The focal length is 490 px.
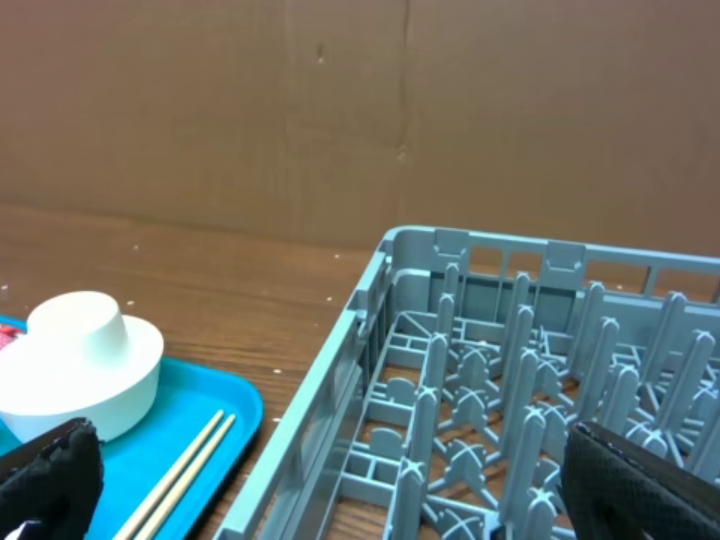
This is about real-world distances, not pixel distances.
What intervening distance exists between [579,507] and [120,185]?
0.761 m

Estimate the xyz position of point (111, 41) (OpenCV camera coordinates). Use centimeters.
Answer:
(-33.0, -30.5, 62.2)

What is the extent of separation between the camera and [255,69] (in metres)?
0.588

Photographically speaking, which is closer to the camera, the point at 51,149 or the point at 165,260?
the point at 165,260

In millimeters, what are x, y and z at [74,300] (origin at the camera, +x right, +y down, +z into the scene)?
(-205, 22, 335)

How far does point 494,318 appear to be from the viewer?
0.441 meters

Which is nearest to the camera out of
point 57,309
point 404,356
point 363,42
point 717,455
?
point 717,455

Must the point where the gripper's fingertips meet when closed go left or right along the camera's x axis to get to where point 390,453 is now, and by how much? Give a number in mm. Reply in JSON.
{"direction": "right", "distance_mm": 26}

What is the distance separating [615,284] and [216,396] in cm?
45.4

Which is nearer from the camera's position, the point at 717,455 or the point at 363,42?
the point at 717,455

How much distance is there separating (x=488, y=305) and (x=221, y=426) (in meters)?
0.249

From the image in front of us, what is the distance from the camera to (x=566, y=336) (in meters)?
0.425

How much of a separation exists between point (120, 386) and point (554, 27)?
509mm

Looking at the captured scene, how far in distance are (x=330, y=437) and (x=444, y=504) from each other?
73 mm

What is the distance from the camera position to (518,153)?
0.552 m

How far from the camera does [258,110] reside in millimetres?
609

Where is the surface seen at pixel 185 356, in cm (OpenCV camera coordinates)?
(-15.8, 7.8, 42.9)

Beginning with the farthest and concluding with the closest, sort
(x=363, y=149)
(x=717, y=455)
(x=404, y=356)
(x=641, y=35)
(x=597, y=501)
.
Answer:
(x=363, y=149) > (x=641, y=35) > (x=404, y=356) > (x=717, y=455) > (x=597, y=501)

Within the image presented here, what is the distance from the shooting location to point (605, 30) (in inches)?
19.07

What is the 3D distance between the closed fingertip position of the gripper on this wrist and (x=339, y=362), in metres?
0.182

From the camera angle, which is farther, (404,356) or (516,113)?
(516,113)

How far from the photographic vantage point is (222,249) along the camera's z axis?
2.106ft

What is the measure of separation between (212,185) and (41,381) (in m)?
0.414

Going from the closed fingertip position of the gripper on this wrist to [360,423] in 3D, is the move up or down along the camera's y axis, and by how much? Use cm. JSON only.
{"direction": "down", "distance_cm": 7.3}

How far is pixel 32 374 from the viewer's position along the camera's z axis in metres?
0.306

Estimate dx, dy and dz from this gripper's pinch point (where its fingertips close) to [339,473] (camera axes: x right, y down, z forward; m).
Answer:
(-0.007, 0.089, 0.200)

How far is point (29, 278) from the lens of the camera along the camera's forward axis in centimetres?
55.2
